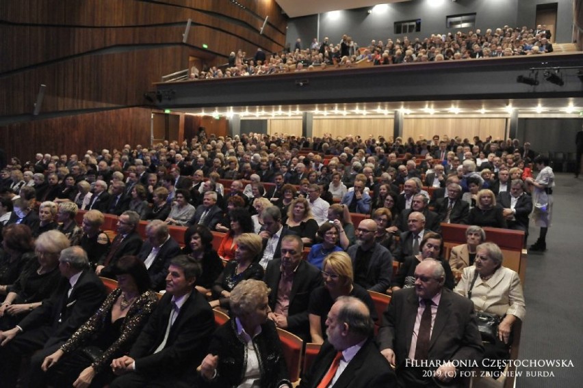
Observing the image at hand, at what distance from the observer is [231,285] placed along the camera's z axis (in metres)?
2.84

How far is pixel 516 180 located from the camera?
4746 millimetres

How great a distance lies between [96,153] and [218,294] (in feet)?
34.6

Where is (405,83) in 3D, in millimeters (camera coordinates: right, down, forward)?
(2493, -2418, 9438)

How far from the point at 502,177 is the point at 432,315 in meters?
3.83

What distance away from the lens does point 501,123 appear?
44.2ft

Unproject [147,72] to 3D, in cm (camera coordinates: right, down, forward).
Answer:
(-452, -383, 1353)

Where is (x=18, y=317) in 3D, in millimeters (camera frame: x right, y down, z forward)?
(-1796, 818, 2842)

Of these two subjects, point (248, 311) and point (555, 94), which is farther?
point (555, 94)

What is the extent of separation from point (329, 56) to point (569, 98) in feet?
19.1

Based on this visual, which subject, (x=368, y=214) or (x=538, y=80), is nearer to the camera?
(x=368, y=214)

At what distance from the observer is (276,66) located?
11.7m

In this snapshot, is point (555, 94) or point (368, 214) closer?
point (368, 214)

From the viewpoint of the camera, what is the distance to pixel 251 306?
1.90 meters

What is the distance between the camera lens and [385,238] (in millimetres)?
3621

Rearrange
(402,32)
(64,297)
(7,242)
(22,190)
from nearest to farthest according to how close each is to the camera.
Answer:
(64,297)
(7,242)
(22,190)
(402,32)

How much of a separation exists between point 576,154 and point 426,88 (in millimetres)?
5047

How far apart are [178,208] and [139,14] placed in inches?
420

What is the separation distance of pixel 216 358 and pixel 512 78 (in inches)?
334

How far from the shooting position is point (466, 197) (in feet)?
16.3

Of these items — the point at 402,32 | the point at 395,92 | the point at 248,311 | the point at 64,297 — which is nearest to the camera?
the point at 248,311

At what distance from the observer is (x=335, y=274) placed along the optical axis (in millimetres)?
2227

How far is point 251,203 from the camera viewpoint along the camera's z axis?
17.5 ft
